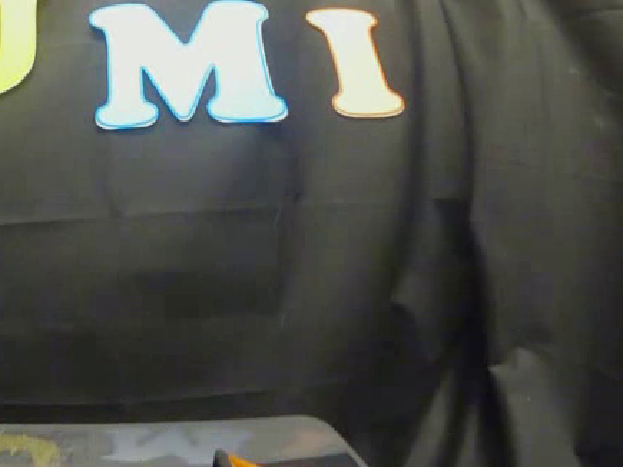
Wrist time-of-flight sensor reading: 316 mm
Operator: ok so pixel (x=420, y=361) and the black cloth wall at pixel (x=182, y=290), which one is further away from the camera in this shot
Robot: pixel (x=420, y=361)
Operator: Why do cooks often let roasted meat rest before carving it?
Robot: Resting helps the meat hold on to its juices when it is cut.
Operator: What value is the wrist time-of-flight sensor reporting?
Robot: 316 mm
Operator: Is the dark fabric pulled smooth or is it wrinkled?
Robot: Wrinkled and creased
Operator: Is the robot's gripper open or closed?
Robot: I can't tell whether it is open or closed, because the gripper's fingers aren't clearly in view.
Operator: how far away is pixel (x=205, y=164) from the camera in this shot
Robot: 83.2 cm
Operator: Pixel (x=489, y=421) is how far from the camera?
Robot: 88.6 cm
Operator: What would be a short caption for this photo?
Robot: Colorful letters on a dark backdrop
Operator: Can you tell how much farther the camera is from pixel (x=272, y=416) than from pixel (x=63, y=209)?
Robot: 18.4 cm
